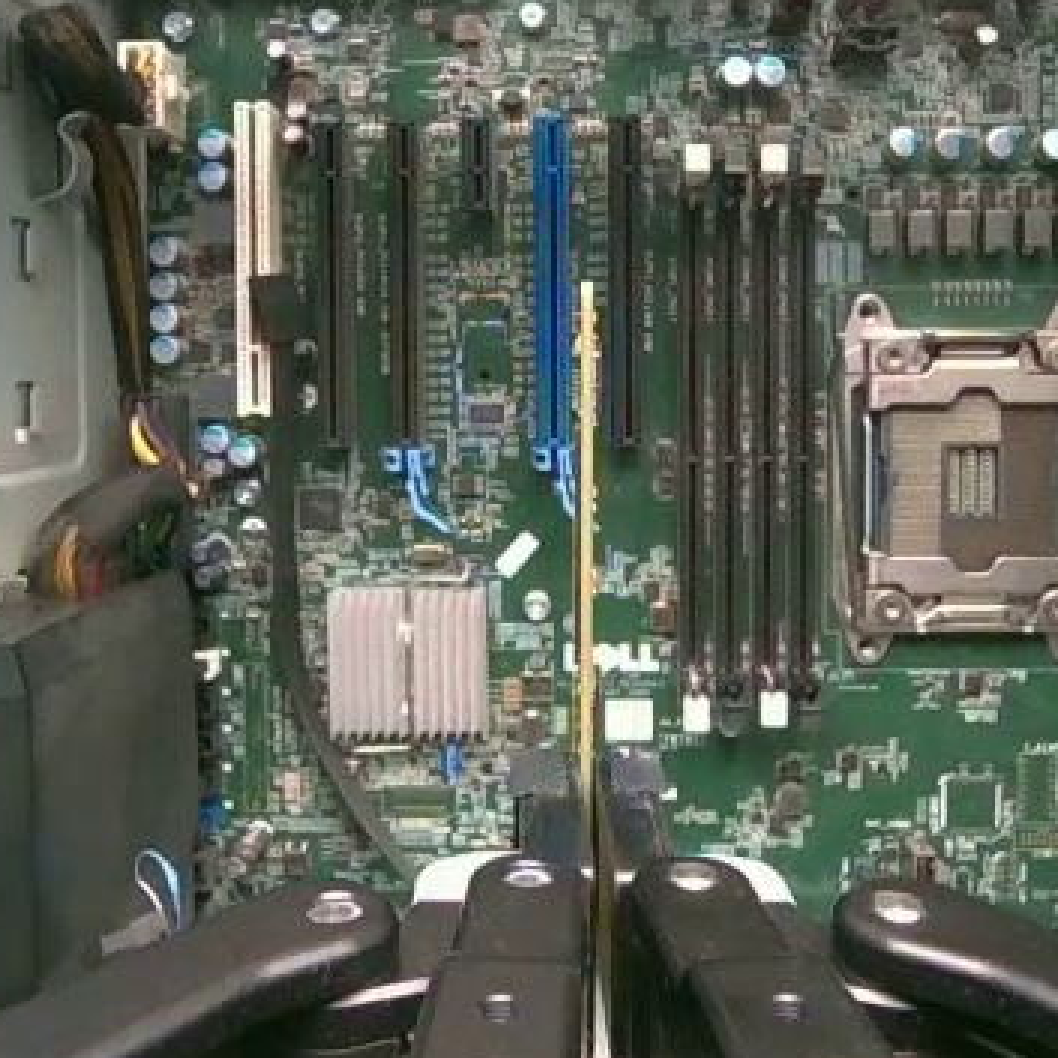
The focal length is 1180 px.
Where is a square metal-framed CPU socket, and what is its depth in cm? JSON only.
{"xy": [975, 478], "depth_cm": 32.6}
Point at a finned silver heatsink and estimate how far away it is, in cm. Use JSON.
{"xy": [403, 642], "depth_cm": 32.9}
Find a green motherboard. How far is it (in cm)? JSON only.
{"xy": [969, 145], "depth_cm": 32.5}
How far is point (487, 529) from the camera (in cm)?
33.6
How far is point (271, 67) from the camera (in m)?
0.332
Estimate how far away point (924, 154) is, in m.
0.326
